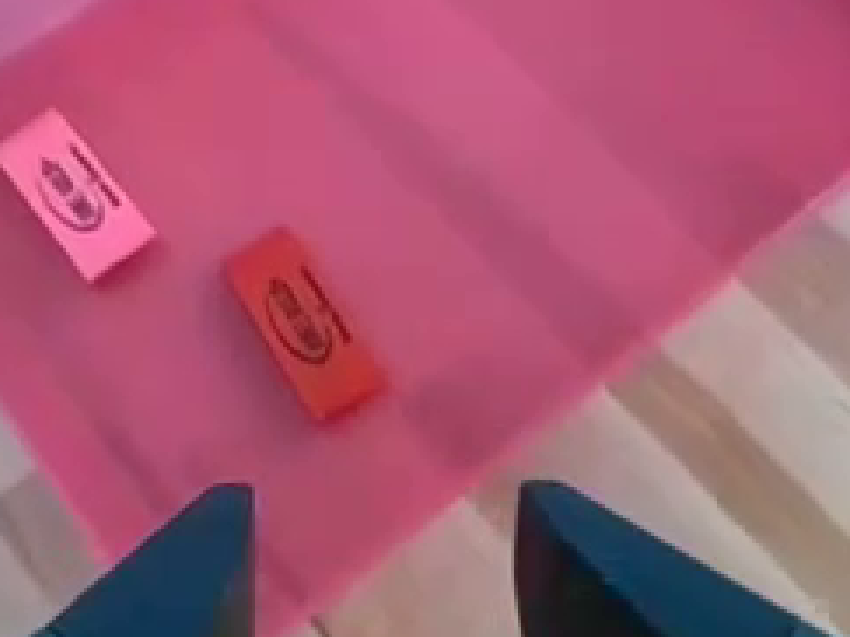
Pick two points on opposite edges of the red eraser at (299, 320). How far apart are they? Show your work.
Physical span ≈ 4.9 cm
Edge pixels: (252, 246), (355, 409)
Apparent span = √((355 − 252)² + (409 − 246)²) = 193 px
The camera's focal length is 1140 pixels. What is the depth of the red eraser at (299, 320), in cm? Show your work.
Depth = focal length × physical span / apparent span = 1140 × 4.9 / 193 = 28.9 cm
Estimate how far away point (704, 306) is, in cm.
28.1
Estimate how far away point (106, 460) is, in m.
0.276
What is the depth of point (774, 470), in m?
0.267
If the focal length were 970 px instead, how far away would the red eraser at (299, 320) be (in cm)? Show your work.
Depth = focal length × physical span / apparent span = 970 × 4.9 / 193 = 24.6 cm
